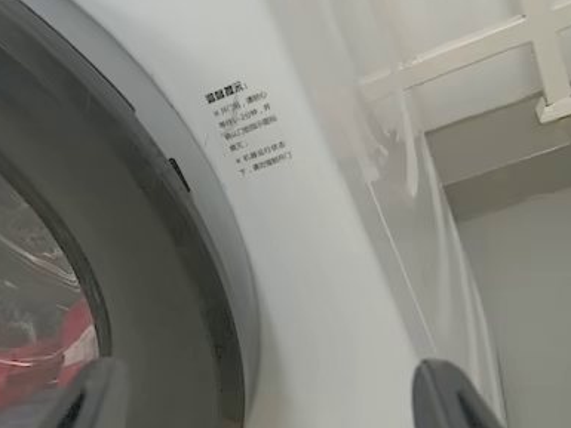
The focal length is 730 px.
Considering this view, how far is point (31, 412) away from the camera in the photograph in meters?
0.530

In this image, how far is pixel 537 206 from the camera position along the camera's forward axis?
3.549 feet

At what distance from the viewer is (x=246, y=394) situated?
389 mm

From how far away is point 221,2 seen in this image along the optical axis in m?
0.339

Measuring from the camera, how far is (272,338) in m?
0.421

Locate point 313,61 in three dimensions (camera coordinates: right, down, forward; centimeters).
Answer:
(1.3, -7.7, 37.6)

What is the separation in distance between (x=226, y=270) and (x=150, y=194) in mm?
59

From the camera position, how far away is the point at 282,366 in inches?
16.91

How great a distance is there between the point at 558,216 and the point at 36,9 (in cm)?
87.1

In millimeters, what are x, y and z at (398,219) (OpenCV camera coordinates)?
(70, 5, 458)

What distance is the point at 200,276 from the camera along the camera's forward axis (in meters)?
0.356

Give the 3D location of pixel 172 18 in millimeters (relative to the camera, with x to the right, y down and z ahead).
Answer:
(-54, -92, 344)

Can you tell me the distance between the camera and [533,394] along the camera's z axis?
770mm

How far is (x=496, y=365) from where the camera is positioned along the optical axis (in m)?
0.781

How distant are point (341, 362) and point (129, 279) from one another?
136mm

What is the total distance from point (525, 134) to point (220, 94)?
890mm

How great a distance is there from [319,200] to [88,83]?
0.428ft

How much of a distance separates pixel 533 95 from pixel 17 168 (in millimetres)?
1034
